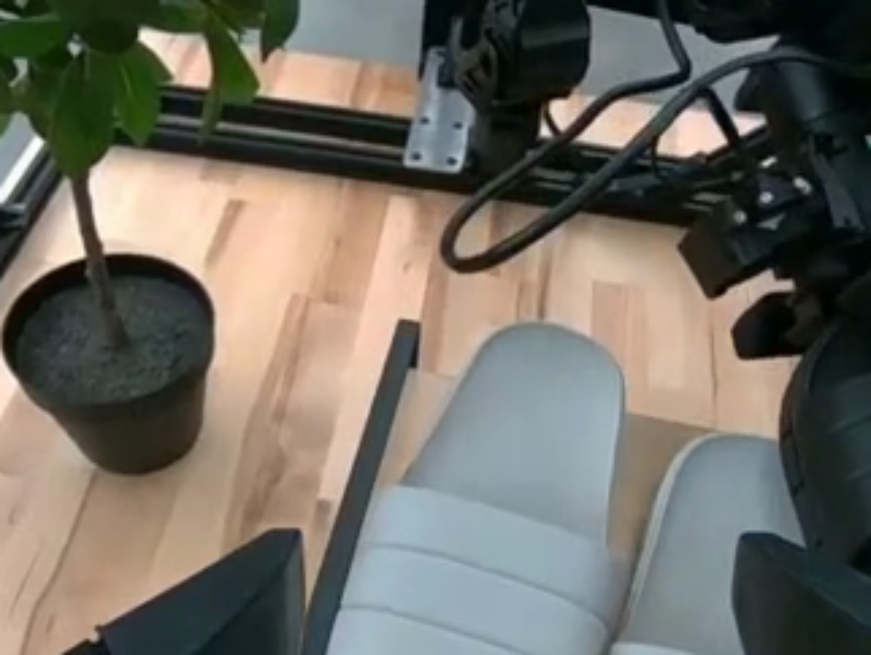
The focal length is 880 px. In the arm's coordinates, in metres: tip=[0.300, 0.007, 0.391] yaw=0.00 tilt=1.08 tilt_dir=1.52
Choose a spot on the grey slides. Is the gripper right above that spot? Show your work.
Grey slides: pixel (477, 594)
Spot straight below the gripper: below the picture
Error right in the picture ≈ 0.020 m
Error up in the picture ≈ 0.104 m
Picture right, in the arm's axes = (cos(yaw), sin(yaw)) = (cos(0.00), sin(0.00)) = (1.000, 0.000)
Picture up, in the arm's axes = (-sin(yaw), cos(yaw)) = (0.000, 1.000)
Move = error right · picture right + error up · picture up = 0.020 · (1.000, 0.000) + 0.104 · (0.000, 1.000) = (0.020, 0.104) m
Target = tip + move = (0.300, 0.007) + (0.020, 0.104) = (0.320, 0.111) m
Length of the move = √(0.020² + 0.104²) = 0.106 m
Lined up (within 0.02 m)? 0.106 ≥ 0.02, so no
